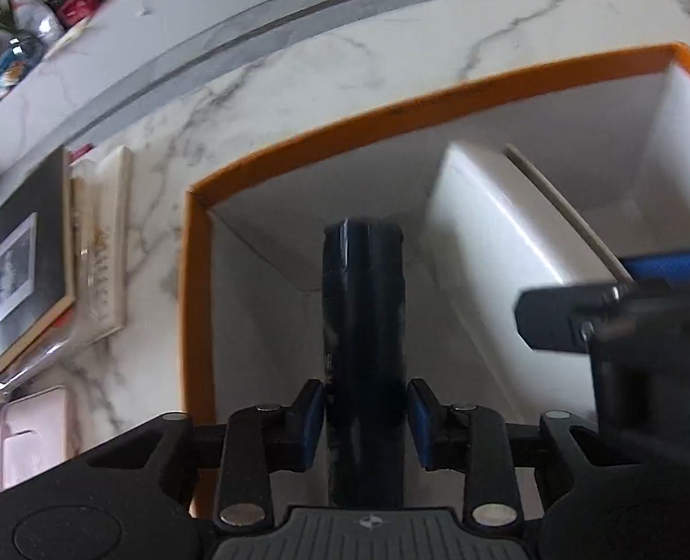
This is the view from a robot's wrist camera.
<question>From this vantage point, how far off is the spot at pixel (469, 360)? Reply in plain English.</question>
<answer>That's 0.190 m.</answer>
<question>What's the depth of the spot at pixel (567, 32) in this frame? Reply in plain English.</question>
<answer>The camera is 0.282 m from the spot at pixel (567, 32).</answer>
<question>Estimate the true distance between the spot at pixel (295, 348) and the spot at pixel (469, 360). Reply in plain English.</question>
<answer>Roughly 0.085 m in a straight line.</answer>
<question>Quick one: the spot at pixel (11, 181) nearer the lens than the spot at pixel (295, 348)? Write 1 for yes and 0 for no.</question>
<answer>0</answer>
